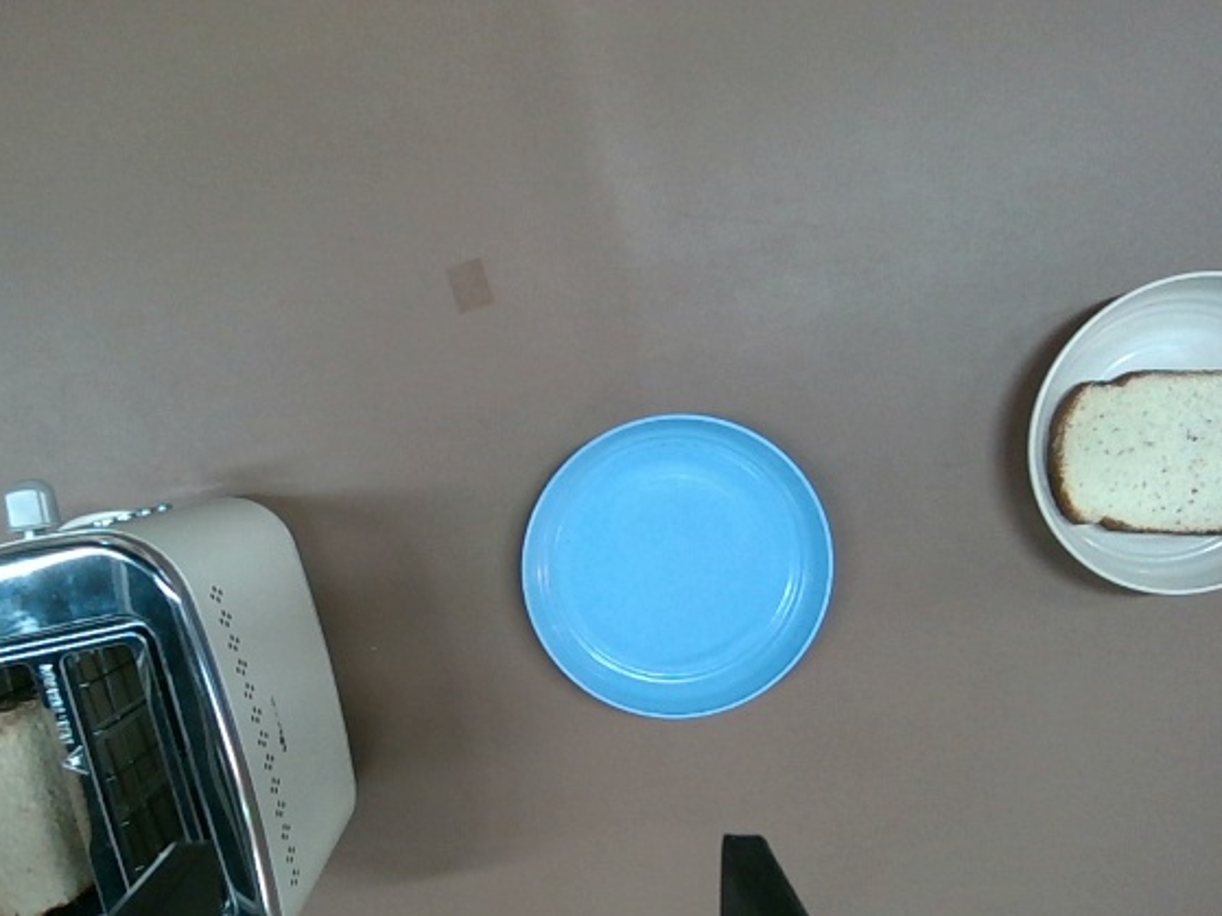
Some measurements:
The bread slice located at (1, 818) — depth? Give it in inches. Tell me briefly. Roughly 15.3 inches.
At what distance from the camera does the plate located at (680, 545) appear? Give it in inches. Tell me briefly. Approximately 21.8 inches.
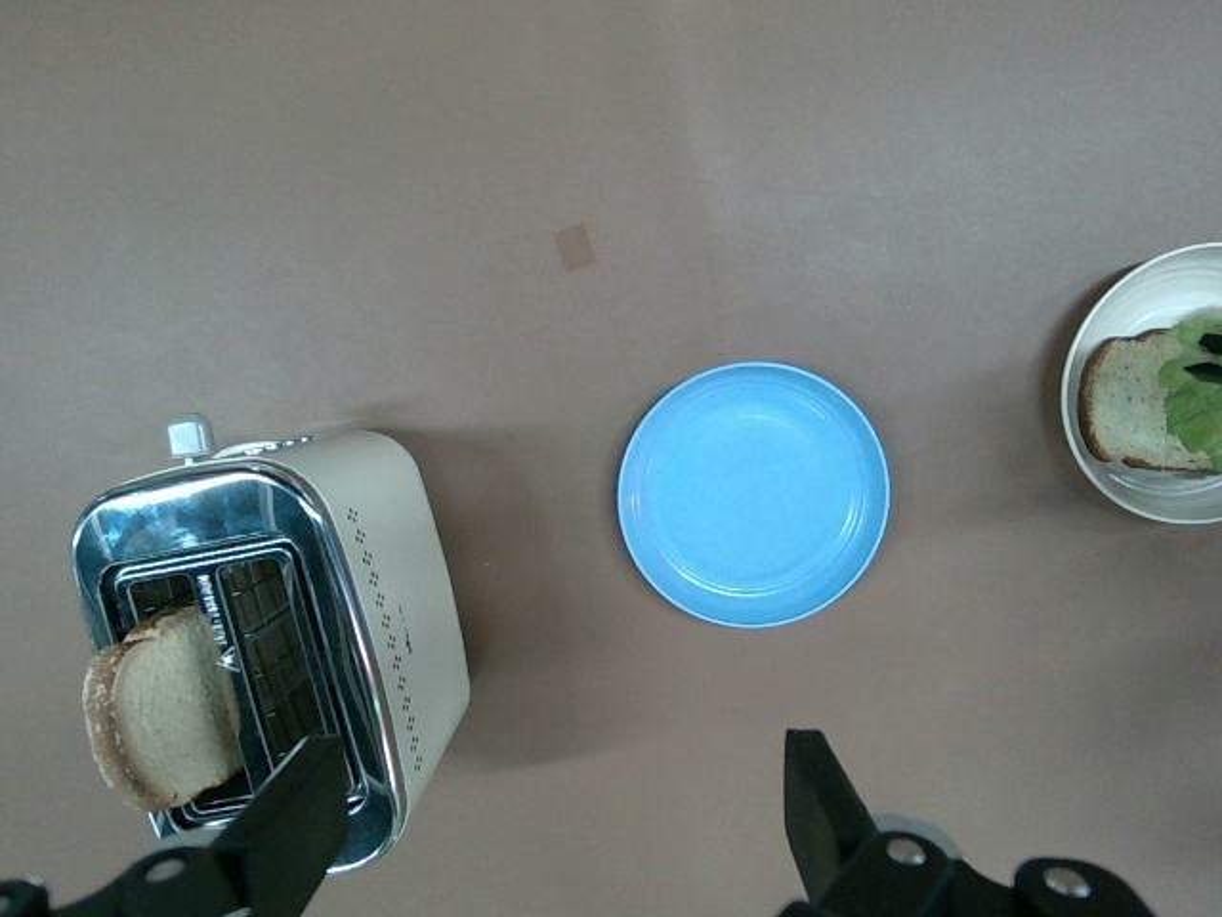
The bread slice located at (159, 698) — depth? Give it in inches. Tell me briefly. Roughly 15.2 inches.
At what distance from the camera does the plate located at (753, 472) appear? Give it in inches. Tell me briefly. Approximately 21.8 inches.
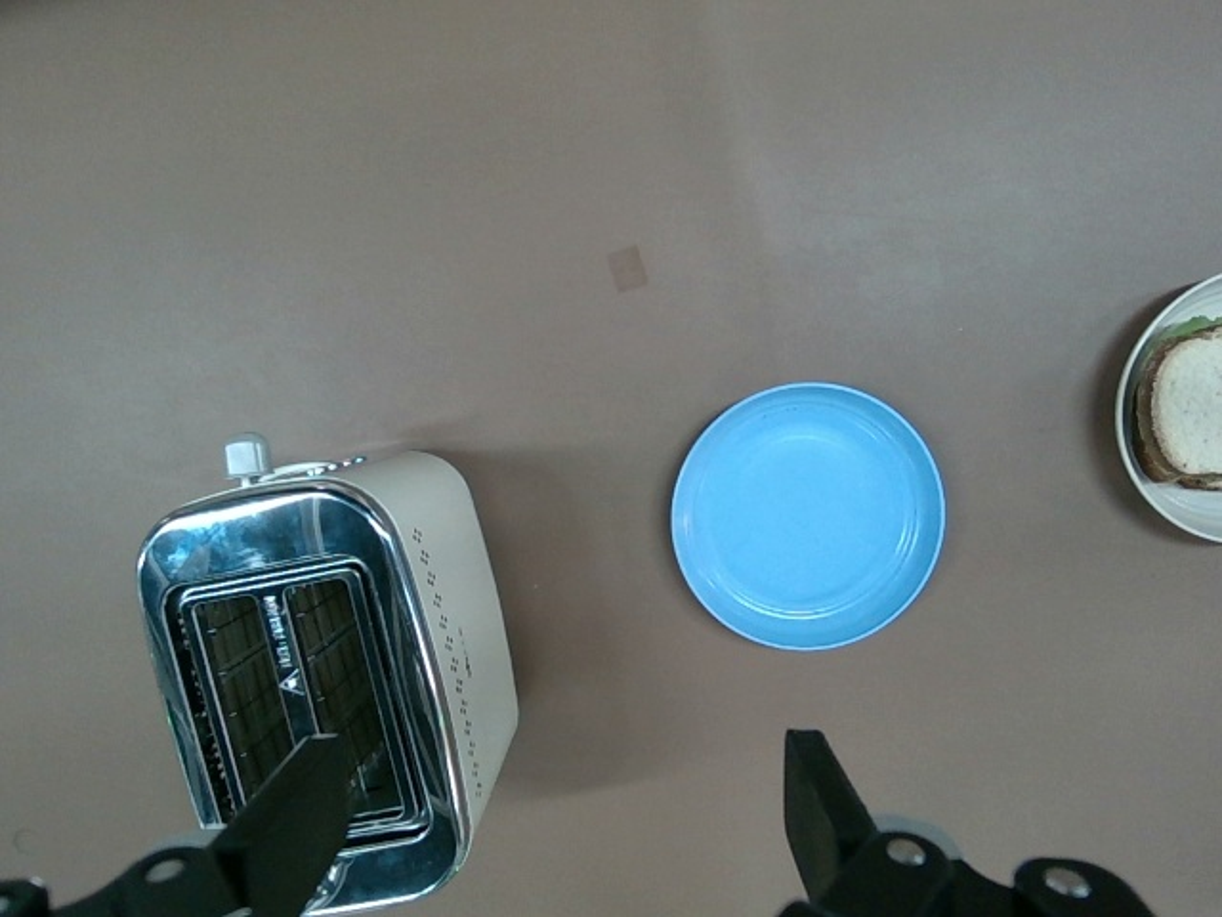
The bread slice located at (1177, 405) — depth? Give it in inches. Tell me briefly. Roughly 20.1 inches.
At what distance from the camera does the plate located at (808, 511) appear? Give it in inches. Tell me briefly. Approximately 21.7 inches.
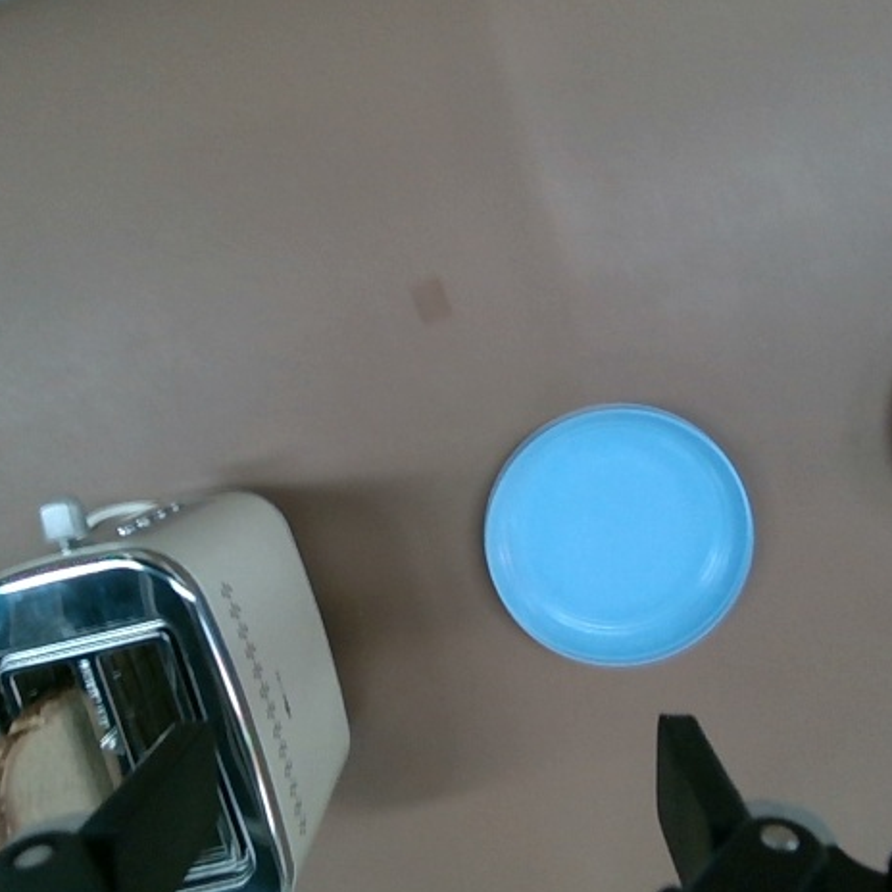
The toaster located at (172, 610) — depth? Give it in inches. Tell me briefly. Roughly 15.9 inches.
At what distance from the camera does the blue plate located at (621, 537) appear? Give it in inches. Tell me briefly. Approximately 22.4 inches.
